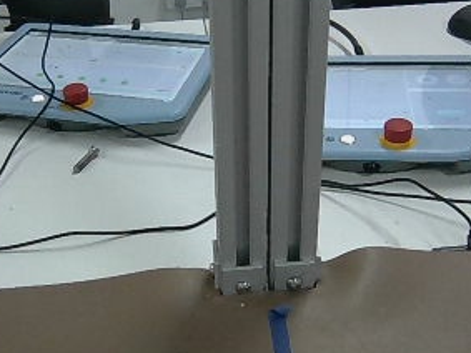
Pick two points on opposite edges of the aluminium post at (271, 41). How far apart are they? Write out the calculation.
Real size ≈ 6.1 cm
Opposite edges: (212, 41), (327, 41)
Size in the image = 327 − 212 = 115 px
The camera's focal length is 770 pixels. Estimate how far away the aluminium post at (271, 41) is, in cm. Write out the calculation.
Distance = focal length × real size ÷ size in the image = 770 × 6.1 ÷ 115 = 40.8 cm
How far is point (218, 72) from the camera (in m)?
0.413
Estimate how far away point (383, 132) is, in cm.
78.8
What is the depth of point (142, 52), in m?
0.996
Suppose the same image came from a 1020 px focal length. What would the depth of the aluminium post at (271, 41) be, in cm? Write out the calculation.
Distance = focal length × real size ÷ size in the image = 1020 × 6.1 ÷ 115 = 54.1 cm
